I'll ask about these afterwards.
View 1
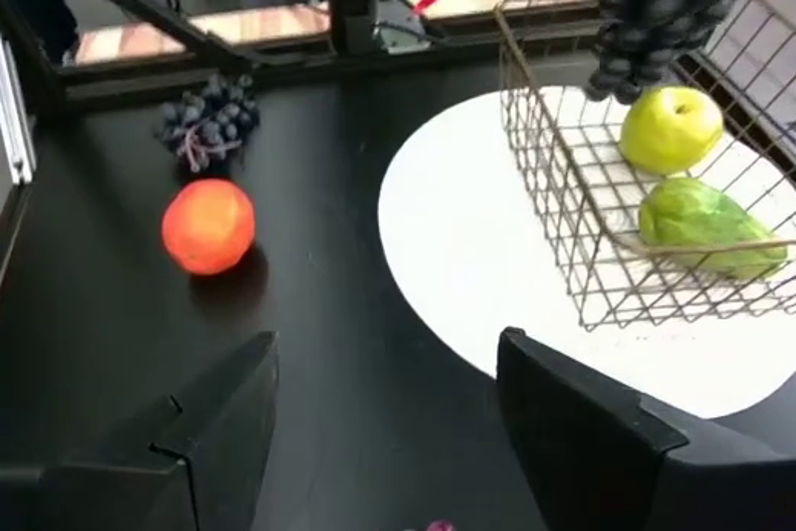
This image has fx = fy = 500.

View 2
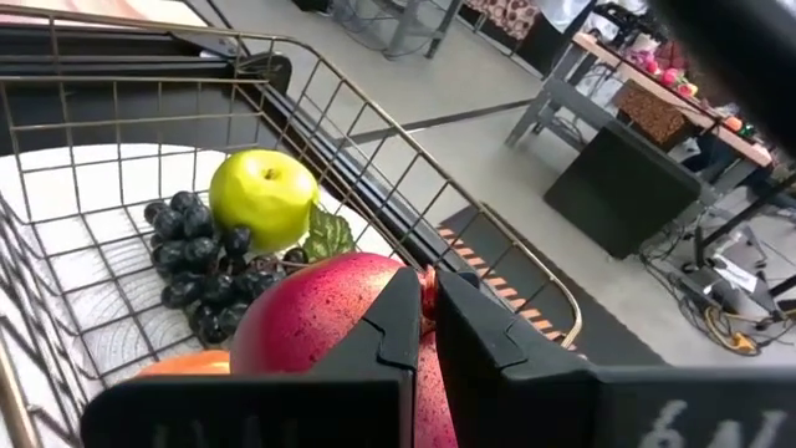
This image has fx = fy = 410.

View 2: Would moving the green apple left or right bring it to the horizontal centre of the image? right
